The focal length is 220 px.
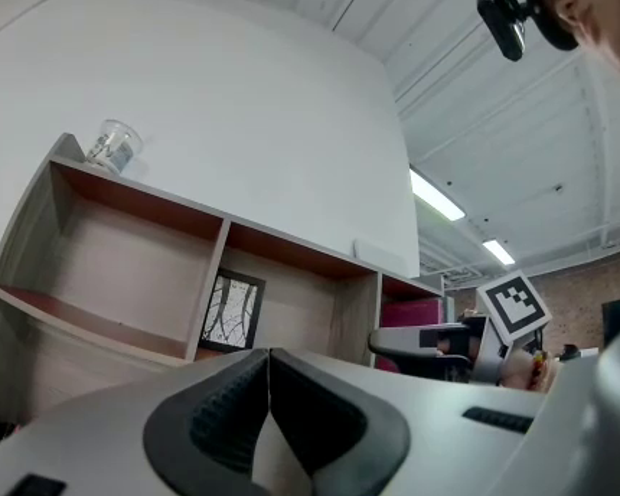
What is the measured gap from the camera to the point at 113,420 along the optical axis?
35 millimetres

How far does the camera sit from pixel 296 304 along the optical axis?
1.552ft

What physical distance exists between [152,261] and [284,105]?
588 millimetres

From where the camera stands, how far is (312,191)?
56.7 cm

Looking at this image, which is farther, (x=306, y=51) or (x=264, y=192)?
(x=306, y=51)

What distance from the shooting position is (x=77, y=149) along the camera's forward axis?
221mm

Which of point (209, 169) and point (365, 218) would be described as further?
point (365, 218)

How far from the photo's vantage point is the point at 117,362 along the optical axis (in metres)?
0.256

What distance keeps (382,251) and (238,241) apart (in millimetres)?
431

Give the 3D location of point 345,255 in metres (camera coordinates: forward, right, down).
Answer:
(0.398, 0.064, 0.014)

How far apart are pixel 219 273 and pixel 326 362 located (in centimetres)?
35.3

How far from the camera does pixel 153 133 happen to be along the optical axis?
14.72 inches

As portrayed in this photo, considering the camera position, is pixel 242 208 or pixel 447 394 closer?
pixel 447 394

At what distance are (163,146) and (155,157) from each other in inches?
1.47

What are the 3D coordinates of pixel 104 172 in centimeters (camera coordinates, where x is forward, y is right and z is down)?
(21.4, -28.4, -11.1)

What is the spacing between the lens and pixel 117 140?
26.6 cm

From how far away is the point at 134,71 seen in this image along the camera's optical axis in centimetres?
37.0

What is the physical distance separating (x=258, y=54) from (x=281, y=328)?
91.4cm

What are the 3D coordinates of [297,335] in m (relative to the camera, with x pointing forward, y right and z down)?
(0.457, -0.023, 0.191)

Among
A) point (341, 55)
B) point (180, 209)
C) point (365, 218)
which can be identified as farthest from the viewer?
point (341, 55)

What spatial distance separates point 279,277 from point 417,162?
2.246m

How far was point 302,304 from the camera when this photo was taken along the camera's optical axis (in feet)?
1.578

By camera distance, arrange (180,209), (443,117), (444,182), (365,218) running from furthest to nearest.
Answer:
1. (444,182)
2. (443,117)
3. (365,218)
4. (180,209)
